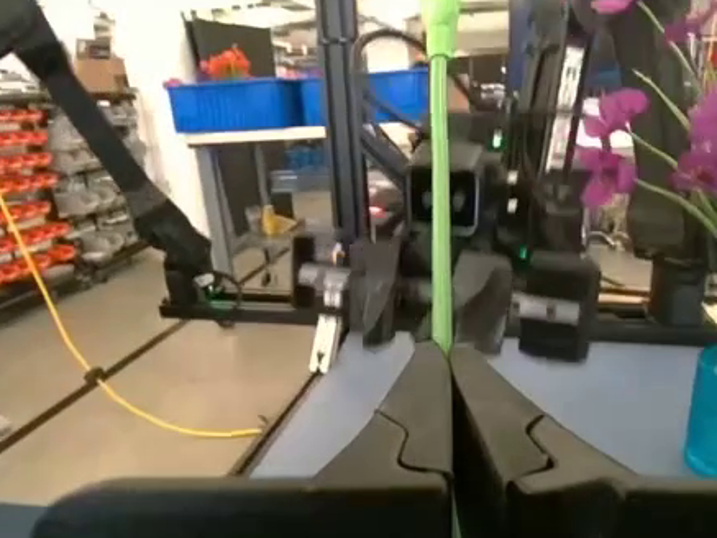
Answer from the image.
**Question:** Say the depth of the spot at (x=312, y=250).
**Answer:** Close to 0.341 m.

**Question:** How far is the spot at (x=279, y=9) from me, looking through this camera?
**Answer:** 4.151 m.

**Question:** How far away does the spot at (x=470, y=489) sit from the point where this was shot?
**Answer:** Approximately 0.076 m.

